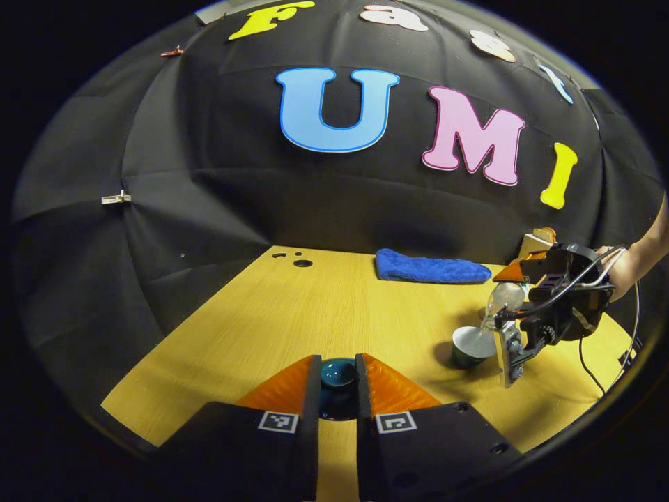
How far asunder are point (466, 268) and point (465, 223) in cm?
16.4

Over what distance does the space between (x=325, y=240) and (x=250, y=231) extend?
0.253 metres

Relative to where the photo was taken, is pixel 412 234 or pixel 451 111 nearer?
pixel 451 111

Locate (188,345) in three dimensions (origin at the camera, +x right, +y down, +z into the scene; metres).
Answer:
(-0.236, 0.170, 0.273)

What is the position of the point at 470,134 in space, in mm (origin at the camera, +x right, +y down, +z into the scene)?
(388, -386, 472)

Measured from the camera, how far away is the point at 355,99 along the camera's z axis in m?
0.458

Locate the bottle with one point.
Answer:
[504, 300]

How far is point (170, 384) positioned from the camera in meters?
0.185

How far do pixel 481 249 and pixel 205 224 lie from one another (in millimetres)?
938

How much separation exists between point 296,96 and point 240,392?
708 millimetres

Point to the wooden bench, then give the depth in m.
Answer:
[277, 314], 0.399 m

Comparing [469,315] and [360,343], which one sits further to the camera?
[469,315]

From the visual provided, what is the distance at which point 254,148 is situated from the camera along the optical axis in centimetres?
54.1

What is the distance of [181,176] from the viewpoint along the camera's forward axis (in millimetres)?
544

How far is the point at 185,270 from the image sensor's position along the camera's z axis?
0.625m

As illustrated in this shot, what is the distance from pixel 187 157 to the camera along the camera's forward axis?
53.0 cm

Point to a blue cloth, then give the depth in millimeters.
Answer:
(431, 268), 619 millimeters

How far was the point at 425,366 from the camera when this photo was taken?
0.897ft

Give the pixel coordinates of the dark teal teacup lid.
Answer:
(338, 373)

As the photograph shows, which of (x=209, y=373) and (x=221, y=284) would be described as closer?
(x=209, y=373)

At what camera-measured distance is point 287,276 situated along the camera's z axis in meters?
0.566
